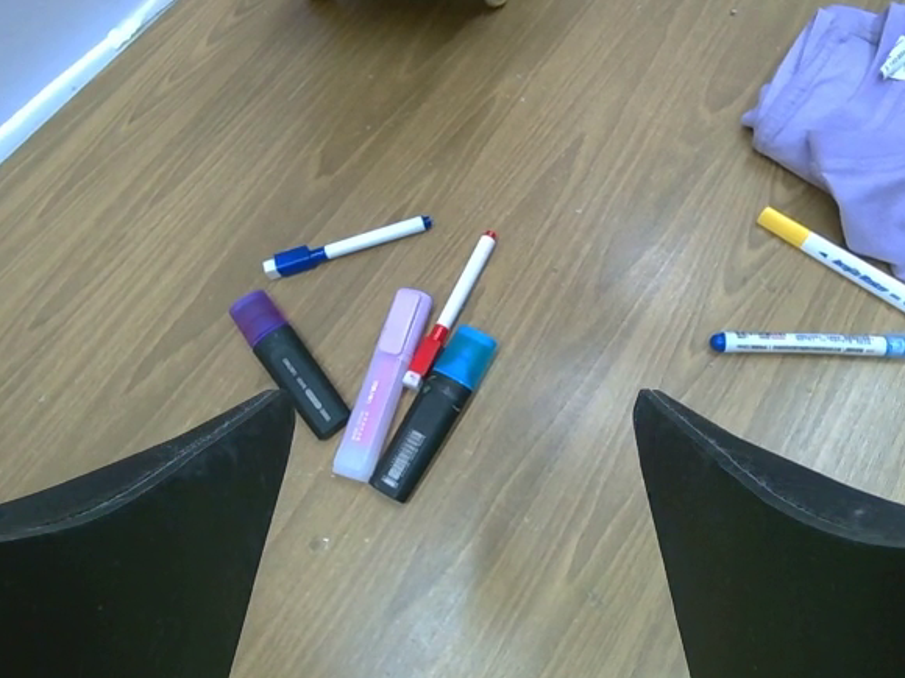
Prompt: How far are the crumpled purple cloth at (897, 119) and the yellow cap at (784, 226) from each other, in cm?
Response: 9.4

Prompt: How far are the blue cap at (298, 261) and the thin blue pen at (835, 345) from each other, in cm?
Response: 32.6

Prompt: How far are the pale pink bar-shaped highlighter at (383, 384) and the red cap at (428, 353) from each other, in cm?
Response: 3.2

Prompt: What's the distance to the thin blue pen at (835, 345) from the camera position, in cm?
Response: 33.8

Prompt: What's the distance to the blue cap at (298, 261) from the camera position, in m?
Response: 0.396

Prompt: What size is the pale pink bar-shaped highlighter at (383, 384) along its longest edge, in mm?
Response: 116

